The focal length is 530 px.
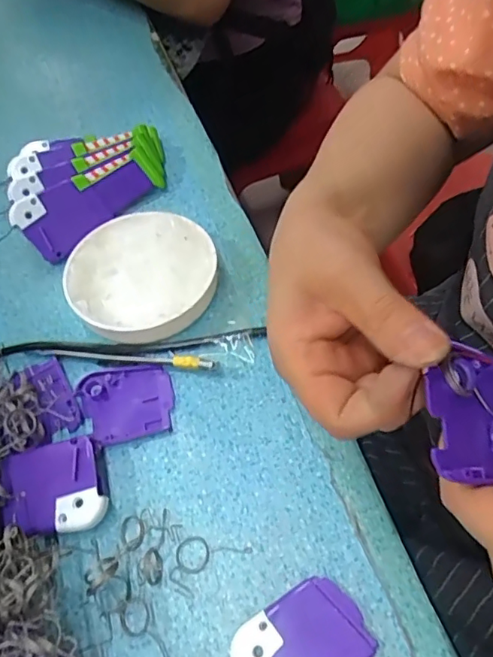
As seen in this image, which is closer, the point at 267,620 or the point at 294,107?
the point at 267,620

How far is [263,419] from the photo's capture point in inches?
13.13

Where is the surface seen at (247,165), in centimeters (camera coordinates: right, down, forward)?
(0.2, -27.1, 87.6)

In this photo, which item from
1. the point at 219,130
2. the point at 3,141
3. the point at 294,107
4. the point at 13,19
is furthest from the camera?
the point at 294,107

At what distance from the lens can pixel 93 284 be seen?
0.385m

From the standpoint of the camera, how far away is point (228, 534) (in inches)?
11.76

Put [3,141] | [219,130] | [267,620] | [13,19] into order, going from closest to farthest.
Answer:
1. [267,620]
2. [3,141]
3. [13,19]
4. [219,130]

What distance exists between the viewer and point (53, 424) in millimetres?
342

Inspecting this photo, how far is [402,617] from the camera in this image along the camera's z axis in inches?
10.58

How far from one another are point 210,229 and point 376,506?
9.55 inches

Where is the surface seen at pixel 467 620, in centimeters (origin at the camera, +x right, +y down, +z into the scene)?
(14.2, 18.8, 34.0)

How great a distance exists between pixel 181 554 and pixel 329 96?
835mm

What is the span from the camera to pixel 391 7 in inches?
42.74

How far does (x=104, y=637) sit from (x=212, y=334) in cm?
18.6

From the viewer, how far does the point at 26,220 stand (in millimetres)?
404

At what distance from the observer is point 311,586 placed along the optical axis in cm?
27.6

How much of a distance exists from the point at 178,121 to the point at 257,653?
1.426 feet

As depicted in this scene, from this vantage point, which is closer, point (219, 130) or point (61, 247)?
point (61, 247)

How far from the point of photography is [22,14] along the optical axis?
642 millimetres

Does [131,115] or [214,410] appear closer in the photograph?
[214,410]

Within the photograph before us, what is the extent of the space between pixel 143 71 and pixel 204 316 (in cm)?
32.7

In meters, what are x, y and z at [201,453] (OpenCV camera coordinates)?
(-0.028, 0.077, 0.326)

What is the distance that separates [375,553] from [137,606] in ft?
0.429
